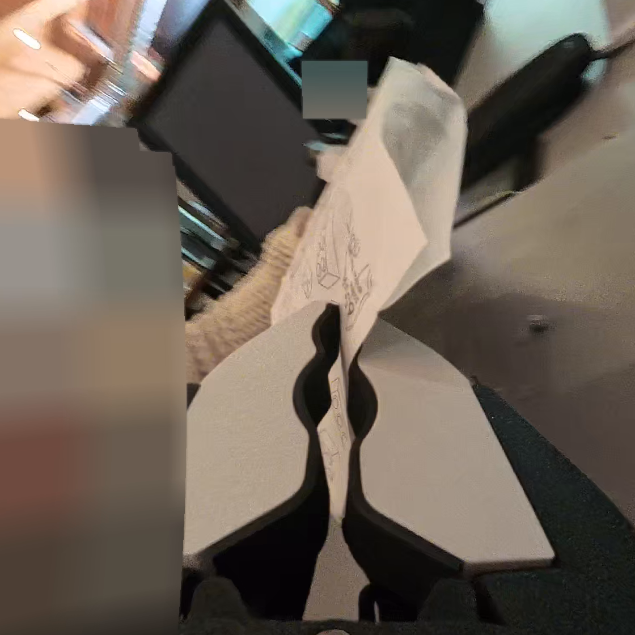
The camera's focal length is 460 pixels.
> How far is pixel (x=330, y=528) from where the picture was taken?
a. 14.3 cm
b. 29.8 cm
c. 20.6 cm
b
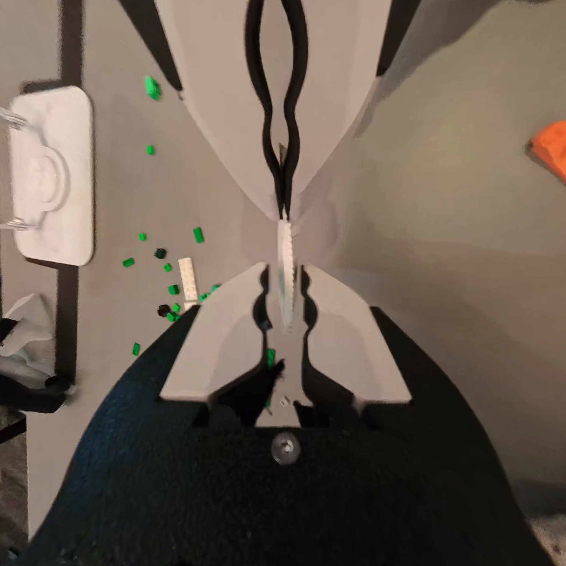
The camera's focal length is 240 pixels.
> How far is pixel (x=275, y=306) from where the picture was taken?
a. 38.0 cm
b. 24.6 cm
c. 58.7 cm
b
